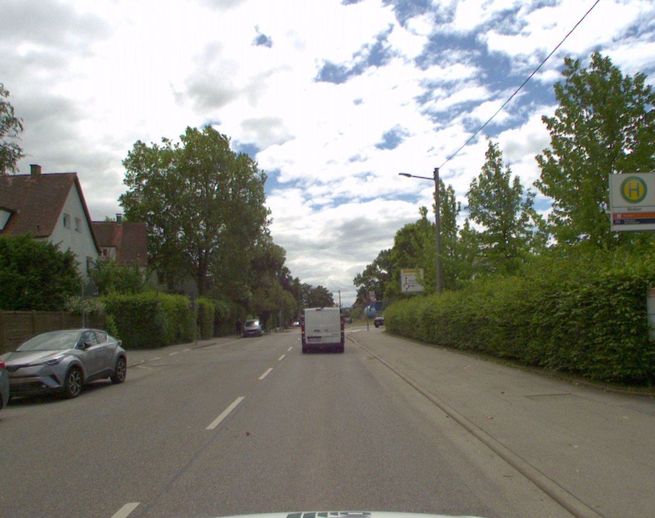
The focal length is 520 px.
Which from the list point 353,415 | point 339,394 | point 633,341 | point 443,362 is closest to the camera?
point 353,415

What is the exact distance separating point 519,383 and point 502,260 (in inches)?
419

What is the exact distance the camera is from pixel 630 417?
6.62 meters

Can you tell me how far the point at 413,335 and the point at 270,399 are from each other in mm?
21293

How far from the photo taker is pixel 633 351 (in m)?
8.71

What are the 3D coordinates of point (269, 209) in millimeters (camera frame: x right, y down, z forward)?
(-6626, -5355, 60113)

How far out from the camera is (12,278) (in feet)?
63.8

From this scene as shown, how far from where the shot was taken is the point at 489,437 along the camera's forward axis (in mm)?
6014

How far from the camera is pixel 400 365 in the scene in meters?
14.6

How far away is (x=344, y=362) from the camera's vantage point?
54.6 feet

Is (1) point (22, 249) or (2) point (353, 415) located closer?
(2) point (353, 415)

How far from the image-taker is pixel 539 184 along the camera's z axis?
1440cm

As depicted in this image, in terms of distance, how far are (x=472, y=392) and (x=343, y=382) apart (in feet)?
10.6

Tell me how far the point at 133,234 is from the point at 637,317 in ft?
167

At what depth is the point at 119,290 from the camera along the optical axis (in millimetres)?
36091

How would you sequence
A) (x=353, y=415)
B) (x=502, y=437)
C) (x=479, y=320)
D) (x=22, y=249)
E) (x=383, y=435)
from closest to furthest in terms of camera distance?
(x=502, y=437), (x=383, y=435), (x=353, y=415), (x=479, y=320), (x=22, y=249)

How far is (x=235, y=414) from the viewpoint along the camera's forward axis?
7.98m

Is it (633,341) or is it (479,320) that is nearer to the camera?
(633,341)

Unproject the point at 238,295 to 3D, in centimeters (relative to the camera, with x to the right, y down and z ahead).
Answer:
(-1057, 439, 6192)

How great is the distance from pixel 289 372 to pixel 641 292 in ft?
27.9

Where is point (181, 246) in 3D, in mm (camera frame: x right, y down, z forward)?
(-16041, -1235, 57761)

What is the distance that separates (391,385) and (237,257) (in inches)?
2297

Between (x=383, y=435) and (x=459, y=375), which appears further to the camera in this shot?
(x=459, y=375)
